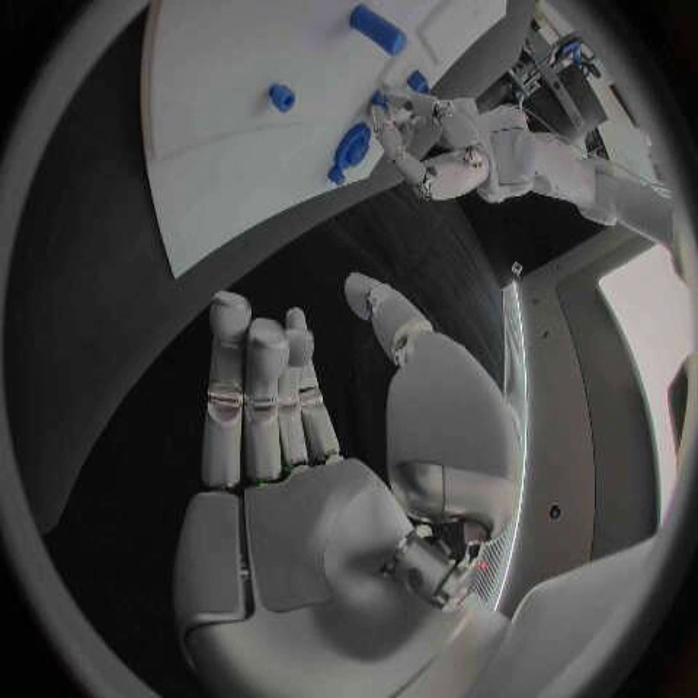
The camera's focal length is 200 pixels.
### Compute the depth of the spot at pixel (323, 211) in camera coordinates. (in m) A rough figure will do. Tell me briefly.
About 0.4 m.

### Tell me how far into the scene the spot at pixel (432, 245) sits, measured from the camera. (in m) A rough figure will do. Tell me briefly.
Looks like 1.2 m.

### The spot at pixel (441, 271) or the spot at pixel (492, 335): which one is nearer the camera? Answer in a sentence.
The spot at pixel (441, 271) is nearer.

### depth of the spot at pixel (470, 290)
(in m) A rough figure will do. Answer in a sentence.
The depth is 1.5 m.

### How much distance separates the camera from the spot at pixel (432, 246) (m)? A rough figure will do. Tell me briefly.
About 1.2 m.

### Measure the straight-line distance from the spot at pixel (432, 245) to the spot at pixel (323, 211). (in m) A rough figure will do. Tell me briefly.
1.2 m

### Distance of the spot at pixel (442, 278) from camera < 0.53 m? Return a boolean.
False

